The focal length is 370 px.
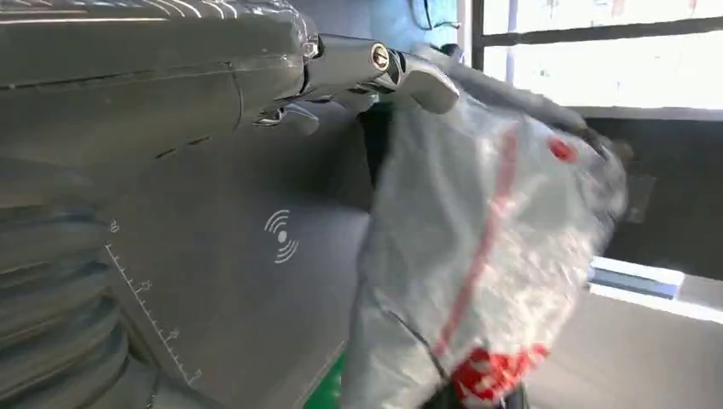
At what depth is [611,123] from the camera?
261mm

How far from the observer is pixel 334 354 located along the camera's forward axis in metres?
0.42

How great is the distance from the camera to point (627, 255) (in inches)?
11.42

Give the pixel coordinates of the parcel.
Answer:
[477, 256]

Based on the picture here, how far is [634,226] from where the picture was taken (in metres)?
0.28
